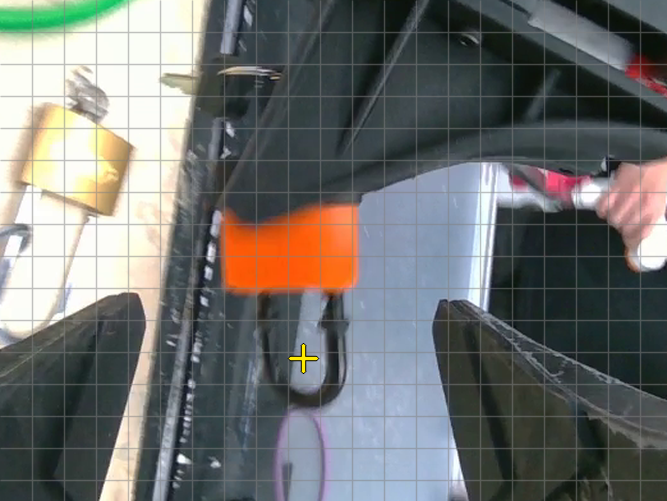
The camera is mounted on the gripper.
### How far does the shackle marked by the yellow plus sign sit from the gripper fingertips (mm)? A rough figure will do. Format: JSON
{"estimate_mm": 348}

